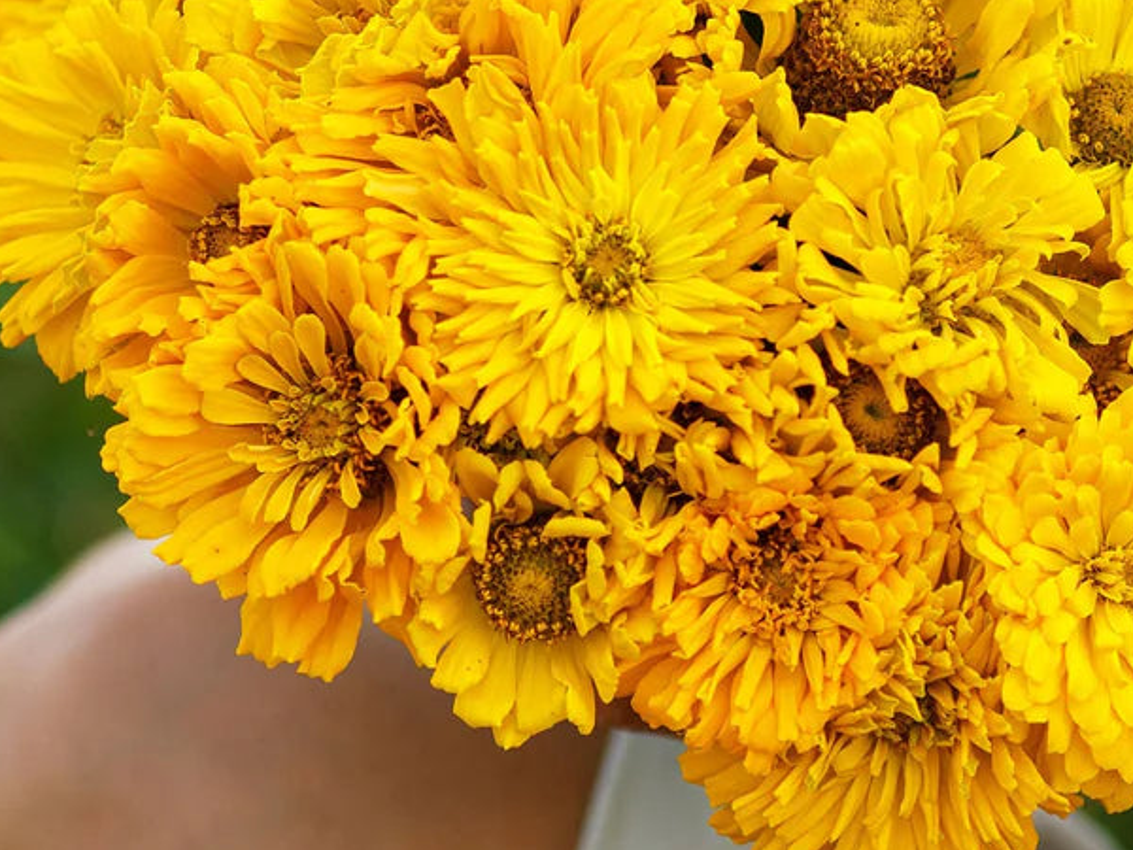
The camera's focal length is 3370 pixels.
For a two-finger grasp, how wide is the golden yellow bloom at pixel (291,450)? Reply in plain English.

Around 3.1 inches across.

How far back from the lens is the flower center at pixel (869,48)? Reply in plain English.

It's roughly 24.6 inches from the lens.

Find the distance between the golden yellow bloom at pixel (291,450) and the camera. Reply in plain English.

Its depth is about 23.8 inches.

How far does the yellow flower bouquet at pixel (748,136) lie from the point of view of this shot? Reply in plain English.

It's about 23.9 inches away.

